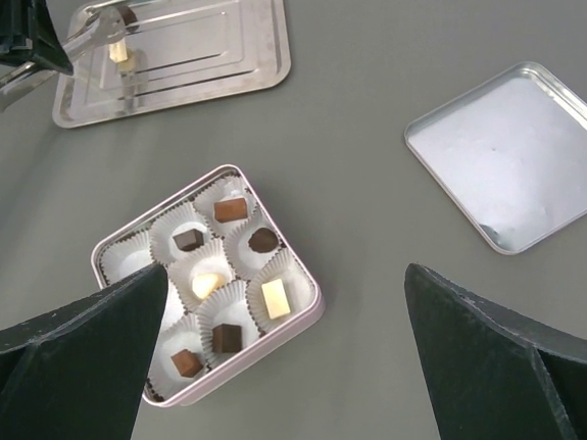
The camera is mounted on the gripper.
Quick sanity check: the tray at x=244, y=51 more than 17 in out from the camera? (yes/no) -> Yes
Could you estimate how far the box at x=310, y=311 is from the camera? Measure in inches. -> 14.2 in
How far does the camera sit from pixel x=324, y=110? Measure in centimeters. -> 50.1 cm
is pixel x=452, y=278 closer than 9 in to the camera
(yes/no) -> No
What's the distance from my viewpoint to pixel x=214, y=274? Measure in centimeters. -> 41.9 cm
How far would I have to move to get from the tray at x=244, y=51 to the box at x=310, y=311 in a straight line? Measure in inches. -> 15.4 in
